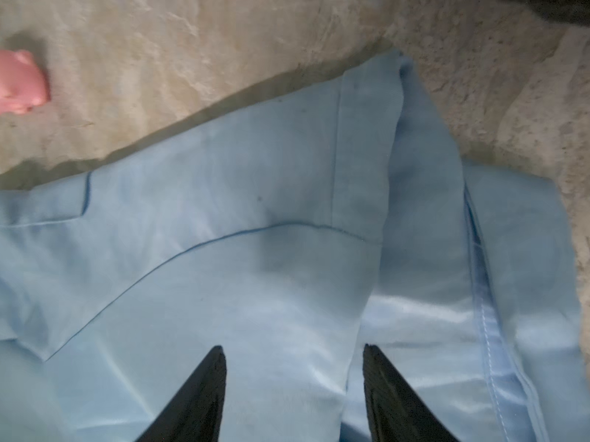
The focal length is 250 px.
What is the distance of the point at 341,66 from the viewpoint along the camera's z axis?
0.115 metres

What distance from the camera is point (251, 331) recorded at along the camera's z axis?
0.434ft

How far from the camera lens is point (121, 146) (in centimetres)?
15.0

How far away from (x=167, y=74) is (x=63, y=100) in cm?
7.9

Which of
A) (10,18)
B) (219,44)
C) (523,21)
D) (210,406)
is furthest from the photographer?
(10,18)

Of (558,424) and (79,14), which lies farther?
(79,14)

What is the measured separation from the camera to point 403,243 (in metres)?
0.107

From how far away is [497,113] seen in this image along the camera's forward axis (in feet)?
0.343

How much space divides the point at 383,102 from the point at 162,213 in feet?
0.385

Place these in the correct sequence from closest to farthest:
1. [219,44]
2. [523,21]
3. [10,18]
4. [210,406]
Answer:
1. [210,406]
2. [523,21]
3. [219,44]
4. [10,18]

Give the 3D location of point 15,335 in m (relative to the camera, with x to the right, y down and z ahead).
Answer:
(-0.179, 0.068, 0.157)

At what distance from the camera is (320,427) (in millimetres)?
137

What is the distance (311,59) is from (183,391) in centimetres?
13.2

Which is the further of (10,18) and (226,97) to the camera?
(10,18)

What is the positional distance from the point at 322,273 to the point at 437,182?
59mm

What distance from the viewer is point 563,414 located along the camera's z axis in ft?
0.356

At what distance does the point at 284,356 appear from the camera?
0.434 feet

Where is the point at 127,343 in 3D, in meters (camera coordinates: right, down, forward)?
(-0.104, 0.071, 0.153)

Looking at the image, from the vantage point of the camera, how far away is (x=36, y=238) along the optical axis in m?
0.143

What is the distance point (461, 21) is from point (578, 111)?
0.057 meters

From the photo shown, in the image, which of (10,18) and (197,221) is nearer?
(197,221)

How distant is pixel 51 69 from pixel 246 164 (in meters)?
0.149

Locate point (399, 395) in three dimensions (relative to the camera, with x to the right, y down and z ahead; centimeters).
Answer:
(2.8, 4.3, 6.7)
